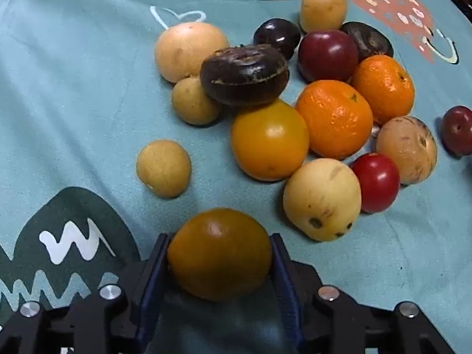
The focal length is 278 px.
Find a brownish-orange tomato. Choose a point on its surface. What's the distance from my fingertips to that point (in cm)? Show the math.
Where the fingertips would meet: at (217, 241), depth ≈ 13.1 cm
Brownish-orange tomato: at (220, 254), depth ≈ 9.5 cm
Ahead = object depth − fingertip depth = 9.5 − 13.1 = -3.6 cm
Right of the fingertips ≈ 0.1 cm
Down from the fingertips ≈ -0.5 cm
Total distance = √(ahead² + right² + down²) = √((-3.6)² + 0.1² + (-0.5)²) = 3.6 cm
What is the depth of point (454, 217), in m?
0.144
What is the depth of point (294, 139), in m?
0.122
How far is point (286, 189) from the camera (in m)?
0.123
